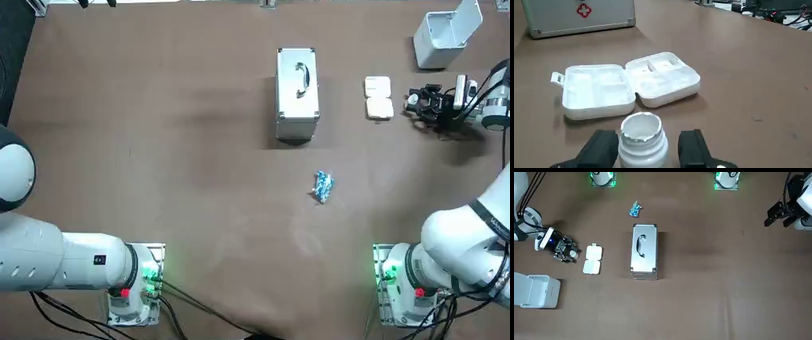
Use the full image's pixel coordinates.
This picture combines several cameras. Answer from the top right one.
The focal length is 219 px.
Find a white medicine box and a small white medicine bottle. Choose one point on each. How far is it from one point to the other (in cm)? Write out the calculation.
White medicine box: pixel (627, 84), depth ≈ 27.1 cm
Small white medicine bottle: pixel (642, 155), depth ≈ 12.9 cm
Offset across the image ≈ 4.6 cm
Depth offset = 27.1 - 12.9 = 14.2 cm
Straight-line distance = √(offset across the image² + depth offset²) = √(4.6² + 14.2²) = 14.9 cm
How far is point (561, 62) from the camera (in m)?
0.375
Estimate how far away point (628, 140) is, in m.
0.130
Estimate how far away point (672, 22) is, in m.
0.608
